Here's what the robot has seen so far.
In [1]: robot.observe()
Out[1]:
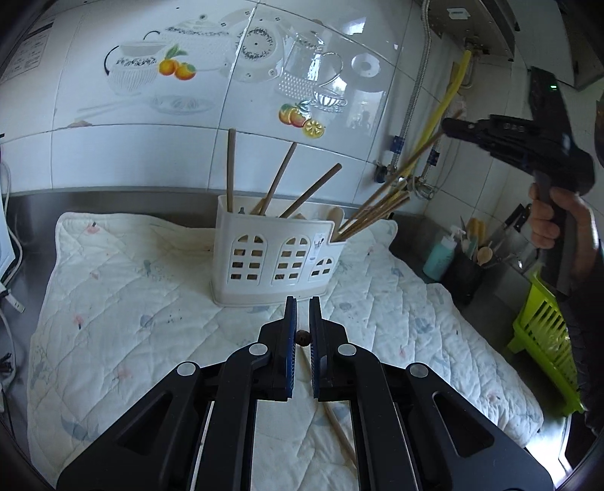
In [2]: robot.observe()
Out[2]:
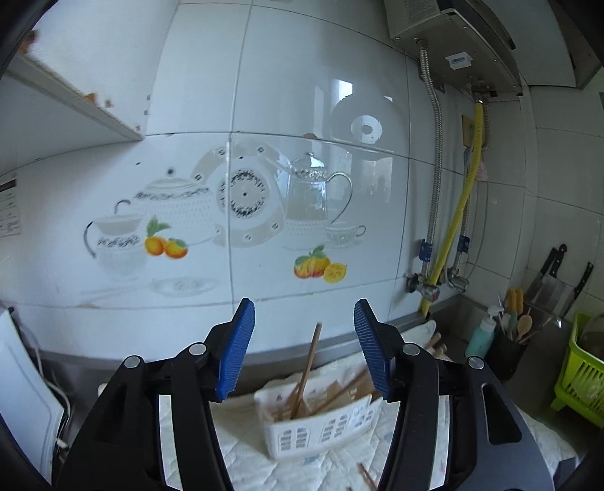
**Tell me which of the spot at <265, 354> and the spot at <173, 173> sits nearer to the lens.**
the spot at <173, 173>

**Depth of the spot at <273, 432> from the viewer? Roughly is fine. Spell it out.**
twenty-two centimetres

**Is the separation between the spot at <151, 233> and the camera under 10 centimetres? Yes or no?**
no

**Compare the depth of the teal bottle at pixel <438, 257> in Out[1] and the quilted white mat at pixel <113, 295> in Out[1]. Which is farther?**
the teal bottle

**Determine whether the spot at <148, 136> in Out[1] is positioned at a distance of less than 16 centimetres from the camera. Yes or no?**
no

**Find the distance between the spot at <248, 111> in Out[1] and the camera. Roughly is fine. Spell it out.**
thirty-four centimetres

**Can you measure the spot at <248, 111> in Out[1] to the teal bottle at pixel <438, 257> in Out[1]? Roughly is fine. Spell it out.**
fifty-eight centimetres

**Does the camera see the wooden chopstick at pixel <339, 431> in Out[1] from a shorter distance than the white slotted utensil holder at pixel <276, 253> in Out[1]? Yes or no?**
yes

